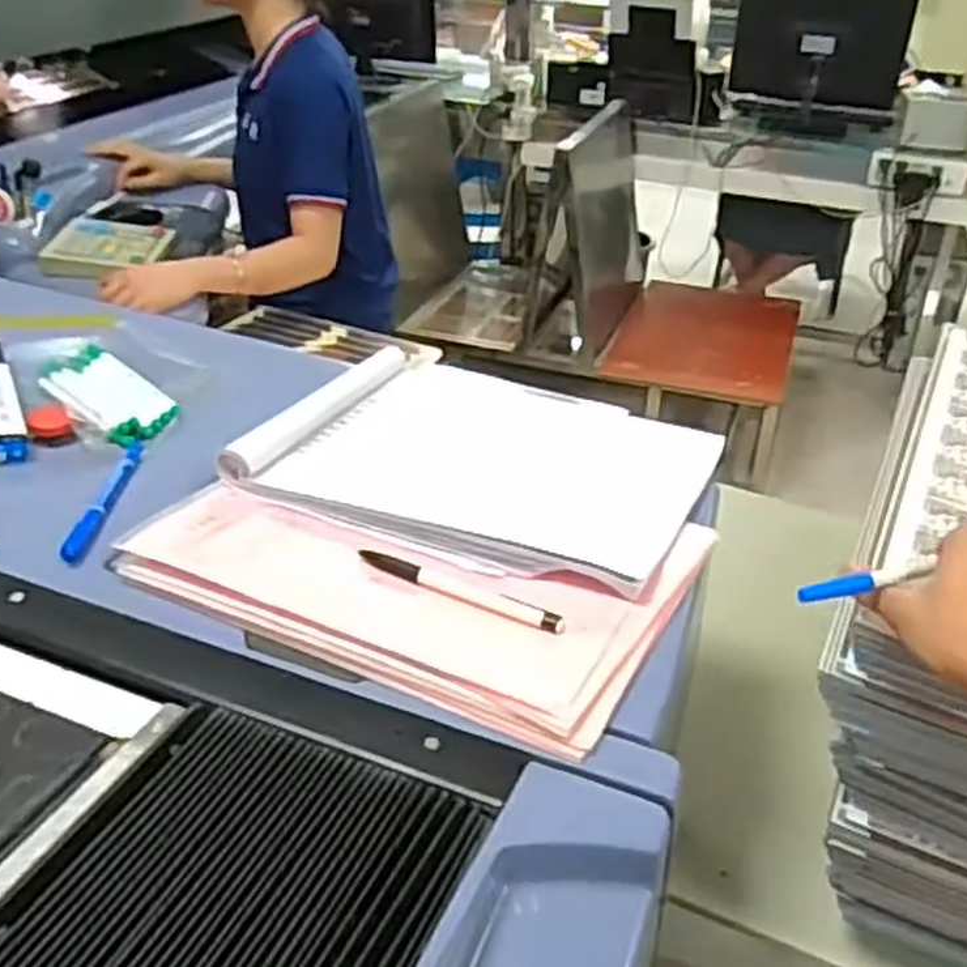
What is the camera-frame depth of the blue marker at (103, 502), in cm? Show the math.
Opposite edges: (144, 443), (65, 562)
Actual size across the view ~ 9.9 cm
Size in pixels = sqrt((144 - 65)**2 + (562 - 443)**2) = 143 px
Focal length ~ 960 px
Depth = focal length * actual size / size in pixels = 960 * 9.9 / 143 = 66.5 cm
